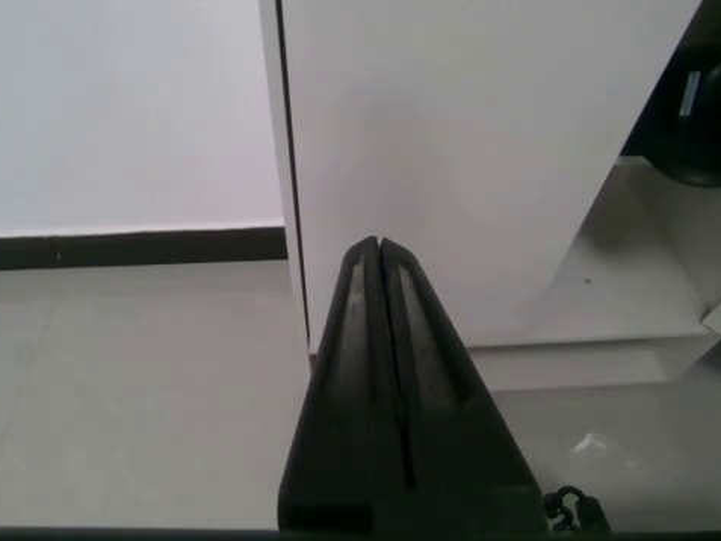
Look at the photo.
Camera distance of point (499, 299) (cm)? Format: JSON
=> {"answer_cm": 36.2}
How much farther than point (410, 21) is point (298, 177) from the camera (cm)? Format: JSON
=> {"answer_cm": 5.3}
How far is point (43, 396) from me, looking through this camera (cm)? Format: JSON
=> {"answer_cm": 46.4}
